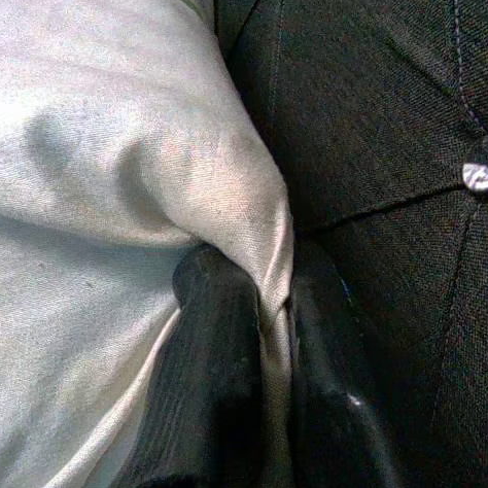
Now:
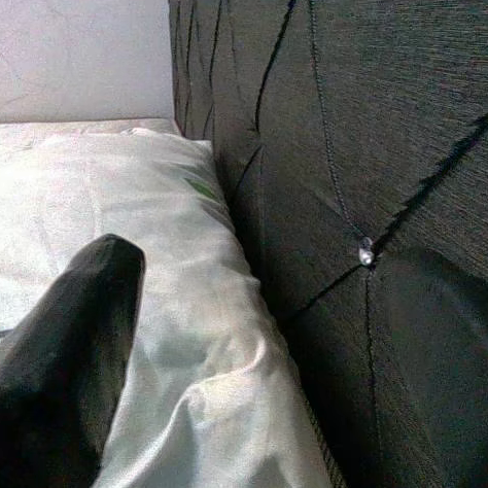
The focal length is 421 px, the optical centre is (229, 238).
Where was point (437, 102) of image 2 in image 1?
out of view
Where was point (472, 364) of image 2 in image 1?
on the gripper
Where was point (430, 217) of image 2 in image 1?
out of view
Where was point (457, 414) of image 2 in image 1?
on the gripper
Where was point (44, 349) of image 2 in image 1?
on the gripper
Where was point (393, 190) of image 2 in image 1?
out of view
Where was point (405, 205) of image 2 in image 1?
out of view
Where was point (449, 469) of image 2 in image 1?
on the gripper
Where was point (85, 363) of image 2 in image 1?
on the gripper
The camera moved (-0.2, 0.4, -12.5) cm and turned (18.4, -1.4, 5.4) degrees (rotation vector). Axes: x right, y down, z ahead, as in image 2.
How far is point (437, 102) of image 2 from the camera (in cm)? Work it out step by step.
In image 1: out of view, so can't triangulate
Depth ≈ 18.1 cm
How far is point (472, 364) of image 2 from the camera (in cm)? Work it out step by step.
In image 1: it moves with the camera, so can't triangulate
Depth ≈ 6.8 cm
